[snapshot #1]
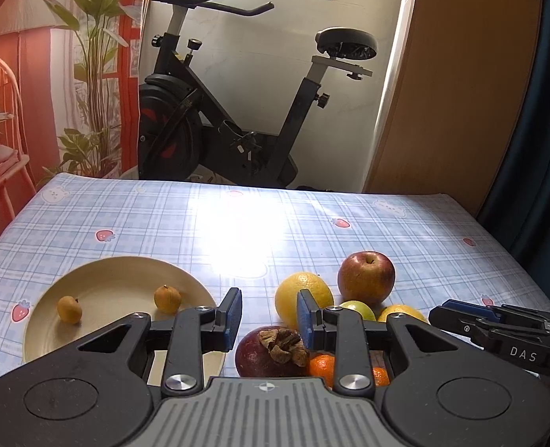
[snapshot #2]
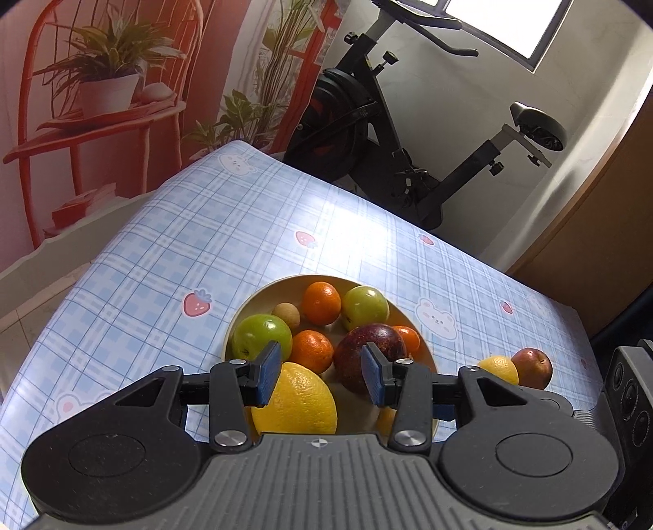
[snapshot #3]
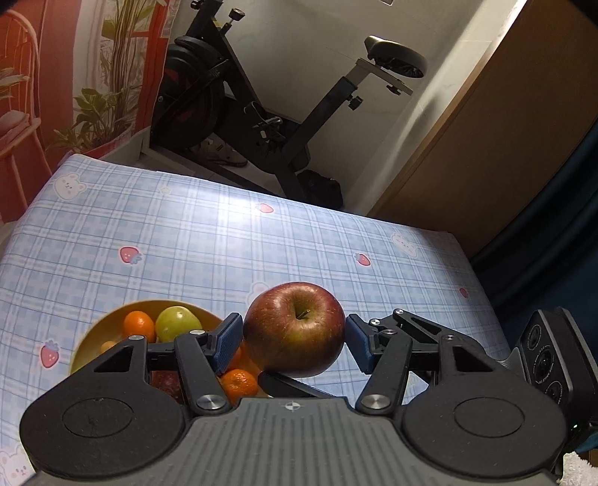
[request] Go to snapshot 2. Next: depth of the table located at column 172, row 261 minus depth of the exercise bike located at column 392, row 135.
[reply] -742 millimeters
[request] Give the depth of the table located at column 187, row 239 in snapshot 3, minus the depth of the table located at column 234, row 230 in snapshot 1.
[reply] -106 millimeters
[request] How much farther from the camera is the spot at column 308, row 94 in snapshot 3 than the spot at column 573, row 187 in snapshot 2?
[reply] 535 millimeters
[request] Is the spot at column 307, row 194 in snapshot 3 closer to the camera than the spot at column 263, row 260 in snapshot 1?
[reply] No
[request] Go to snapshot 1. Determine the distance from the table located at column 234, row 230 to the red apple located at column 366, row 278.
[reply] 229 millimeters
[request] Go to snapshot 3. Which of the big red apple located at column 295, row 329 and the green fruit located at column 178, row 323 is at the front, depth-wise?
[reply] The big red apple
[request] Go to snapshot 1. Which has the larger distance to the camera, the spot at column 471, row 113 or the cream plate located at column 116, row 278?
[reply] The spot at column 471, row 113
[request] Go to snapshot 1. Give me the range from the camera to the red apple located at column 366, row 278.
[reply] 302 millimeters
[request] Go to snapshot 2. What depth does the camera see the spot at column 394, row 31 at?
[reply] 1040 millimeters
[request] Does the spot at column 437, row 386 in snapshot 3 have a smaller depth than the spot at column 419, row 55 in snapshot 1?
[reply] Yes
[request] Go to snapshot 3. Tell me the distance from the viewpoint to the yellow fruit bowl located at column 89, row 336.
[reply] 203 millimeters
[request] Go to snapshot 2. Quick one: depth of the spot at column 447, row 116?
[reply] 1138 millimeters
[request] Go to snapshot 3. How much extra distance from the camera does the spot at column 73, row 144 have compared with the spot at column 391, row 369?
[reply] 503 millimeters
